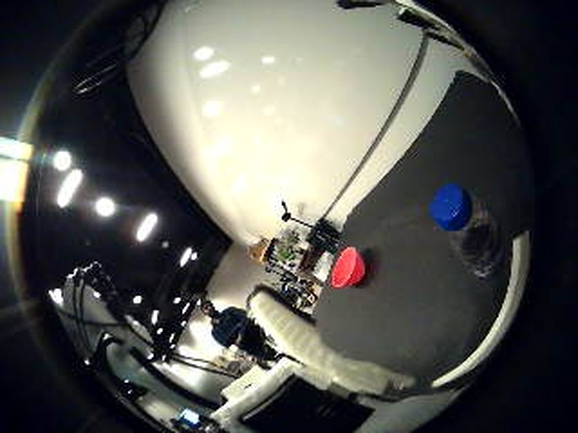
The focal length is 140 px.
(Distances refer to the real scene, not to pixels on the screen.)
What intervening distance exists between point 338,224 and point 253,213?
4.341 ft

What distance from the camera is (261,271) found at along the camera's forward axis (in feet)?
19.217

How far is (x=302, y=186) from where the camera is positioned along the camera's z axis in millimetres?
1108

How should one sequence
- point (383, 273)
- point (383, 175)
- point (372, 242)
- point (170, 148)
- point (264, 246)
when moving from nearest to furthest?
point (383, 273)
point (372, 242)
point (383, 175)
point (170, 148)
point (264, 246)

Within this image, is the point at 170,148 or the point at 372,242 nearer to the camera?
the point at 372,242

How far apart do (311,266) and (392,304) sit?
139.2 centimetres

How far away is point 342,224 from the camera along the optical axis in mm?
1271

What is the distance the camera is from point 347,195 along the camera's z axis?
0.952m

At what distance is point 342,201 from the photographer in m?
1.024

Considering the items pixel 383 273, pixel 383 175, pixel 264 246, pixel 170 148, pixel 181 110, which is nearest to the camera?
pixel 383 273

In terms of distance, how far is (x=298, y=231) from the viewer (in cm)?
185.1

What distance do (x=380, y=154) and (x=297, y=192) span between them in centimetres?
72.8

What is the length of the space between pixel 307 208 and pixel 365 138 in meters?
0.836

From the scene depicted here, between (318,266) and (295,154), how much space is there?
1.155 m

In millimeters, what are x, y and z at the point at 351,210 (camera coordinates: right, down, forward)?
(510, -28, 1053)

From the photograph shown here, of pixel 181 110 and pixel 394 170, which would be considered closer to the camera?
pixel 394 170

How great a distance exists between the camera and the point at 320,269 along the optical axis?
1286mm

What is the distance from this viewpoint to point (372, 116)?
47.0 cm

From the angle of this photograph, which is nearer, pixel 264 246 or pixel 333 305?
pixel 333 305

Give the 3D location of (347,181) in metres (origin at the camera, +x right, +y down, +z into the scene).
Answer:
(0.393, -0.212, 0.853)

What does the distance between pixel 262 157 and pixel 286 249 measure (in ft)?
3.540

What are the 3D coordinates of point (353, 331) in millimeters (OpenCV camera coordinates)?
(206, 370, 324)

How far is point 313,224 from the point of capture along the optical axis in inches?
60.02
